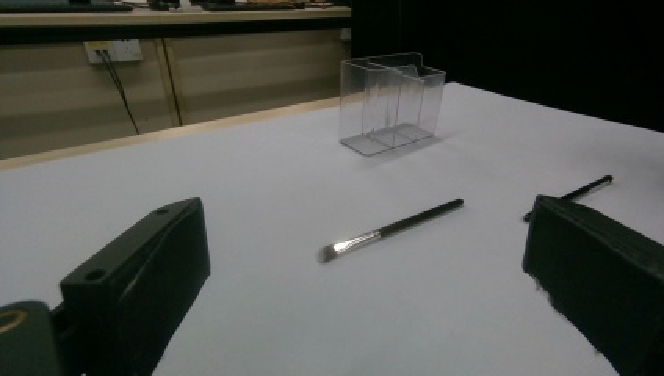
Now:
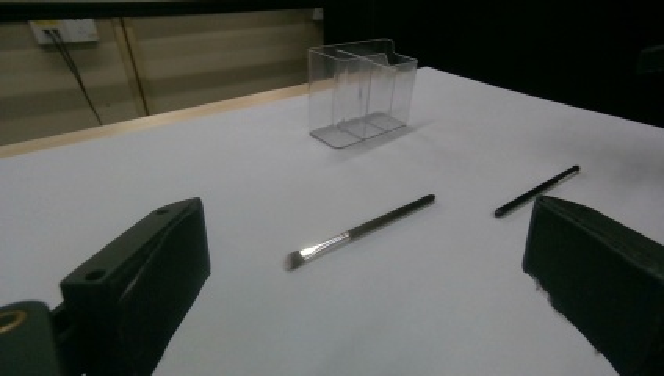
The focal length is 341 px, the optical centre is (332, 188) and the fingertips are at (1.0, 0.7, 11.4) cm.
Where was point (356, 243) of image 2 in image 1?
[385, 241]
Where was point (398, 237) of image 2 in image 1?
[427, 237]
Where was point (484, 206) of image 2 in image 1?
[512, 211]
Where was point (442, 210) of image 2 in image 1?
[470, 214]
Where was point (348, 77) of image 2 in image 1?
[378, 89]
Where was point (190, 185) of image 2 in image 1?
[214, 188]
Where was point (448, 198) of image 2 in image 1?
[476, 202]
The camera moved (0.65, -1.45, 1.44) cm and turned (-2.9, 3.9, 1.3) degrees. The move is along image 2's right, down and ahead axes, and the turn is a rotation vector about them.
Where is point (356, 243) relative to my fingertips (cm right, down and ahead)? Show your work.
Match in image 1: (385, 241)
Lens distortion: small
Corrected for the turn = (385, 241) rotated by (2.9, -3.9, -1.3) degrees = (362, 222)
Shift in y = 222 - 243 = -21 px
Pixels from centre = 222 - 188 = 34 px
Depth = (focal length * move down - pixels from centre * move ahead) / shift = (341 * (-1.45) - 34 * 1.44) / (-21) = (-494.45 - 48.96) / (-21) = -543.41 / (-21) = 25.9 cm
Right of the camera = (x - centre x) * depth / focal length = (356 - 332) * 25.9 / 341 = 1.8 cm
Down from the camera = (y - centre y) * depth / focal length = (243 - 188) * 25.9 / 341 = 4.2 cm
Offset = (right, down, depth) - fingertips = (1.8, 4.2, 25.9) - (1.0, 0.7, 11.4) = (0.8, 3.5, 14.5) cm
Is that point where the fingertips would close? no
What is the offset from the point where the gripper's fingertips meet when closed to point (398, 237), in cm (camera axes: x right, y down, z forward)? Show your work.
Match in image 1: (427, 237)
Lens distortion: small
Corrected for the turn = (427, 237) rotated by (2.9, -3.9, -1.3) degrees = (403, 217)
Shift in y = 217 - 237 = -20 px
Pixels from centre = 217 - 188 = 29 px
Depth = (focal length * move down - pixels from centre * move ahead) / shift = (341 * (-1.45) - 29 * 1.44) / (-20) = (-494.45 - 41.76) / (-20) = -536.21 / (-20) = 26.8 cm
Right of the camera = (x - centre x) * depth / focal length = (398 - 332) * 26.8 / 341 = 5.2 cm
Down from the camera = (y - centre y) * depth / focal length = (237 - 188) * 26.8 / 341 = 3.9 cm
Offset = (right, down, depth) - fingertips = (5.2, 3.9, 26.8) - (1.0, 0.7, 11.4) = (4.2, 3.2, 15.4) cm
Is that point where the fingertips would close? no
